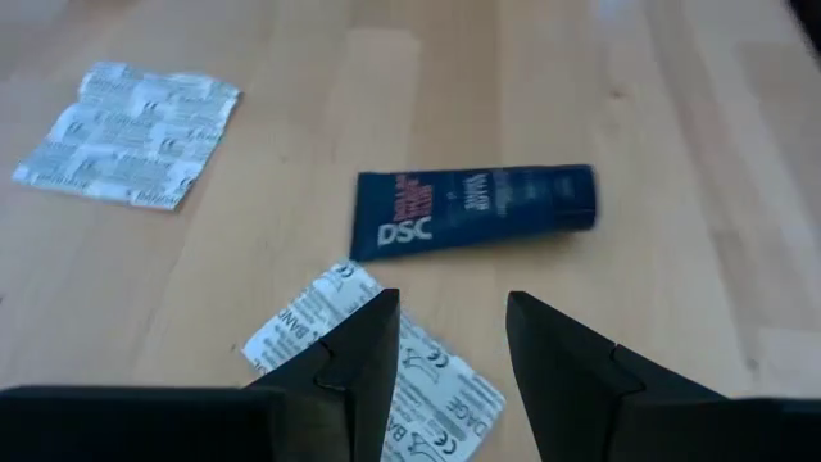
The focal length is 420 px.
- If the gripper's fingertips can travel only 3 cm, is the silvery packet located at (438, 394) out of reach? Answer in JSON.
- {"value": true}
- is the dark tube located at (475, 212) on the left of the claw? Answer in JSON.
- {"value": false}
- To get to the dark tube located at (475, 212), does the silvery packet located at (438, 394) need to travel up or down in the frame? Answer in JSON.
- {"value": "up"}
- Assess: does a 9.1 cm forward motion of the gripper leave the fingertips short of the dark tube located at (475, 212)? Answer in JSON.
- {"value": false}
